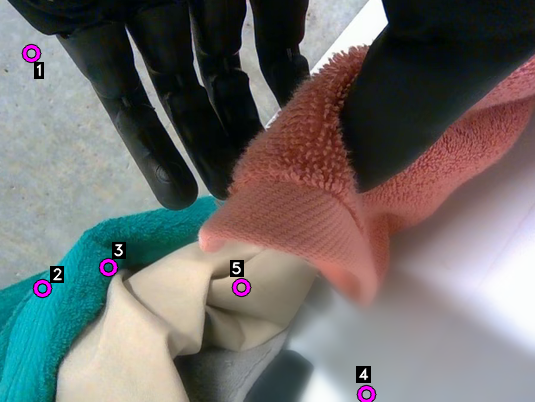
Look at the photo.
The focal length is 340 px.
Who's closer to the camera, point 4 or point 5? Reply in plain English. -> In this photo, of point 4 and point 5, the one closer to the camera is point 4.
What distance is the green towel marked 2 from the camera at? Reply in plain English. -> The green towel marked 2 has a depth from the camera of 21.9cm.
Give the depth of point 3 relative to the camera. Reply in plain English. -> Point 3 appears at a camera distance of 23.4cm.
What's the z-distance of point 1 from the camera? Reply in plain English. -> The picture puts point 1 at a depth of 50.6cm.
